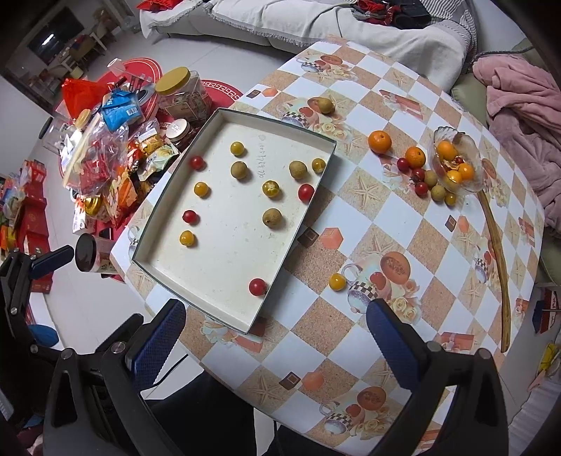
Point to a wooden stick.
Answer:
[496, 253]

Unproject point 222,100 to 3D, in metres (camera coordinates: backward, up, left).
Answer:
(-0.597, 0.466, 0.176)

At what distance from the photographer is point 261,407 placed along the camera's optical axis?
25.1 centimetres

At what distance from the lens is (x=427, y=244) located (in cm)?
27.1

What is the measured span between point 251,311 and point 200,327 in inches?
3.25

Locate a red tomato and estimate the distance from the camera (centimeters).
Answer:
[257,287], 27.1 centimeters

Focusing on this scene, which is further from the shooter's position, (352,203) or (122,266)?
(122,266)

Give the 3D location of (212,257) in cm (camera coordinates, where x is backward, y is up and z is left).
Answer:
(-30.1, -2.5, 9.0)

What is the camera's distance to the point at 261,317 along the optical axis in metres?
0.284

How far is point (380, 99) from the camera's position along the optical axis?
1.057ft

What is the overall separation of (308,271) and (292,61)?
45.5cm

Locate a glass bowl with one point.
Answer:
[456,163]

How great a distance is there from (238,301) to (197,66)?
1.729 m

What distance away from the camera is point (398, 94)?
1.051 ft

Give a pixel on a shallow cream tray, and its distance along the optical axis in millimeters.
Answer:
[217, 281], 295 millimeters

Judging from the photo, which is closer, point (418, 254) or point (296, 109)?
point (418, 254)

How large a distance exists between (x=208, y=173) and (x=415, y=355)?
0.344m

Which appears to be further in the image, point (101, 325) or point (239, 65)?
point (239, 65)

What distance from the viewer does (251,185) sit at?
313 mm

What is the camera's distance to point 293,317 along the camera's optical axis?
0.279 m

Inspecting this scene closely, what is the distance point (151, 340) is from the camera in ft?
0.243
